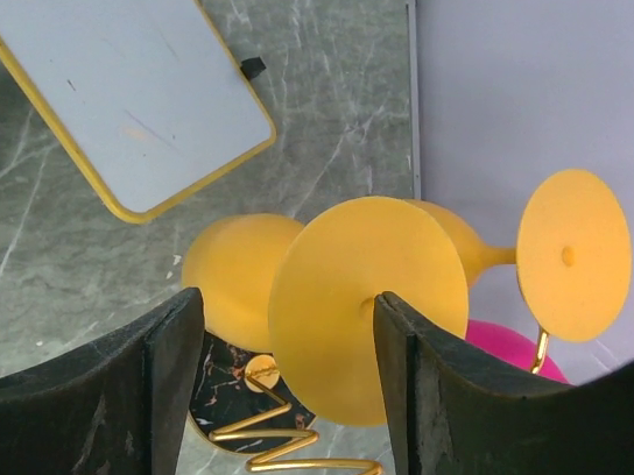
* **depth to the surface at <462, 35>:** 0.539 m
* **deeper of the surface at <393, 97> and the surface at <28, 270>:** the surface at <393, 97>
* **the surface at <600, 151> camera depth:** 0.396 m
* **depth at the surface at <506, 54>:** 0.485 m
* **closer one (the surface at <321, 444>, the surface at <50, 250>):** the surface at <50, 250>
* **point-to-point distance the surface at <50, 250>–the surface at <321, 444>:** 0.324 m
